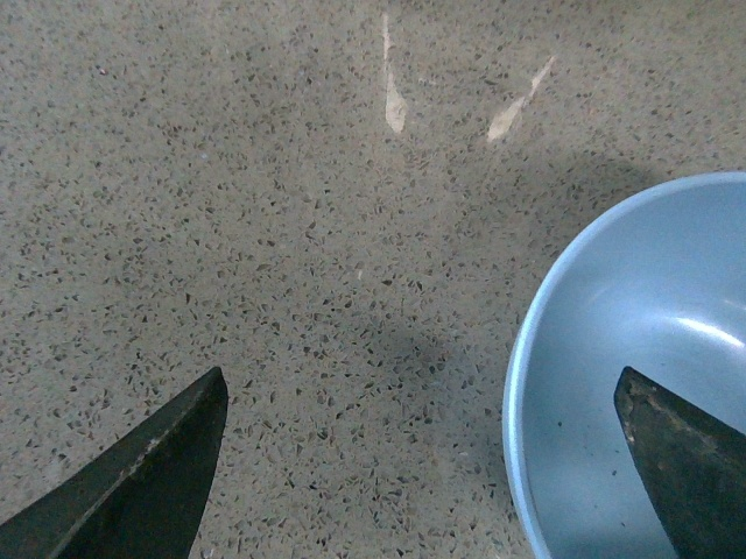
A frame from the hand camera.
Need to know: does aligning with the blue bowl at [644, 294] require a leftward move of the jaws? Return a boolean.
false
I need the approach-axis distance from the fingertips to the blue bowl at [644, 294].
2.2in
